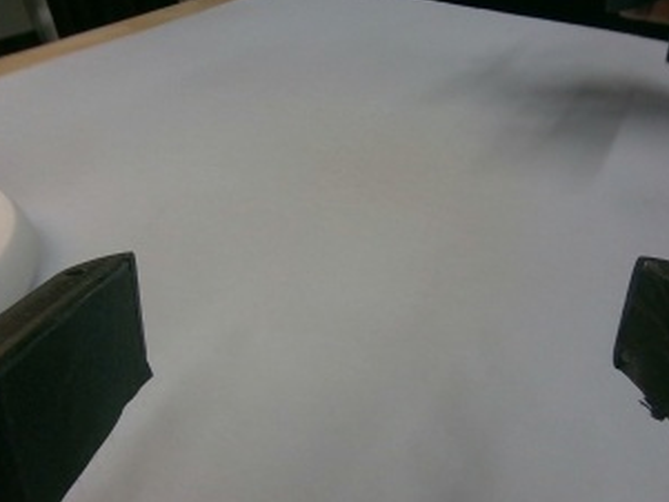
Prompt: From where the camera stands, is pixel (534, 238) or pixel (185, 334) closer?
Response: pixel (185, 334)

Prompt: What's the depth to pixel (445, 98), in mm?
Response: 380 mm

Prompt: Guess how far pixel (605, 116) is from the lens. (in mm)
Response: 367 mm

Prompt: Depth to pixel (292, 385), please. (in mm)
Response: 181 mm

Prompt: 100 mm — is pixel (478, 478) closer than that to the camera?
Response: no

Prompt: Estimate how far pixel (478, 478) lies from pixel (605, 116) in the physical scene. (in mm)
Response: 318 mm

